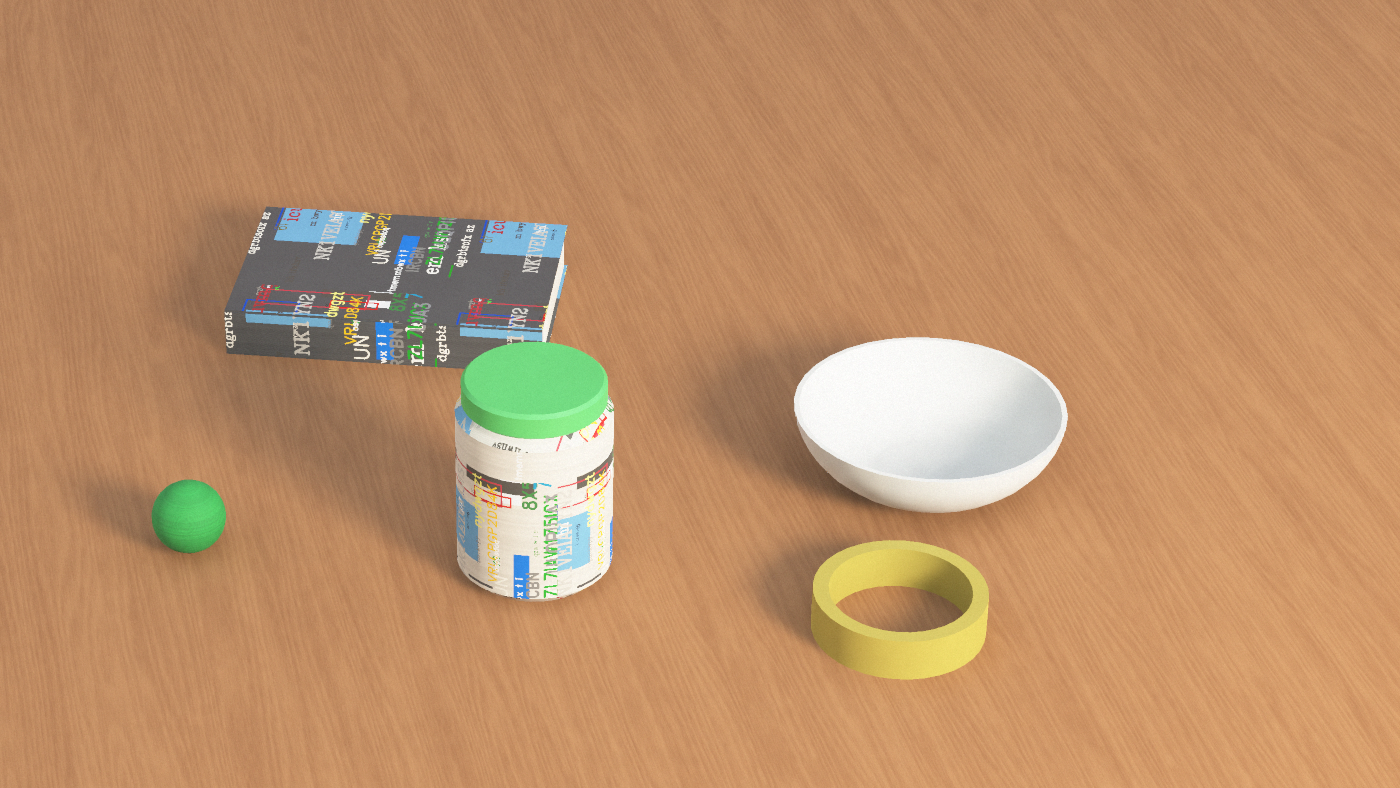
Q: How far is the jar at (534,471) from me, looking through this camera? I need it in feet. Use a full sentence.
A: The camera sees the jar at (534,471) at a depth of 5.7 ft.
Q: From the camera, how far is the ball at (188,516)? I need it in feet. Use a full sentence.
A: The ball at (188,516) appears at a camera distance of 5.9 ft.
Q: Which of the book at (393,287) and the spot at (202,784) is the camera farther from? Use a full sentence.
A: Of the book at (393,287) and the spot at (202,784), the one with the larger depth is the book at (393,287).
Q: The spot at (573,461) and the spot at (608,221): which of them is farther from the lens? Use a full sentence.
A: Seen from the camera, of the spot at (573,461) and the spot at (608,221) the further one is the spot at (608,221).
